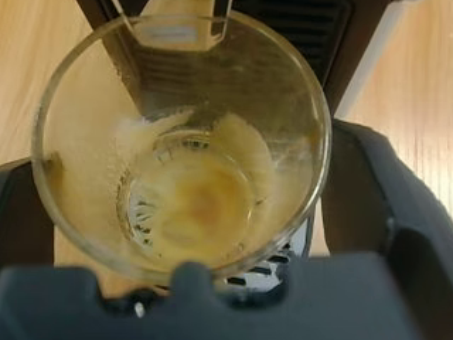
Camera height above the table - 0.201 m
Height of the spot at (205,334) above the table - 0.149 m
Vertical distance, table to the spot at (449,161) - 0.000 m
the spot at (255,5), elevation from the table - 0.111 m
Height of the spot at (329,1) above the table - 0.113 m
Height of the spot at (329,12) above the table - 0.110 m
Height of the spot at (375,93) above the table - 0.000 m
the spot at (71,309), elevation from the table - 0.148 m
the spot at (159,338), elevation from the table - 0.149 m
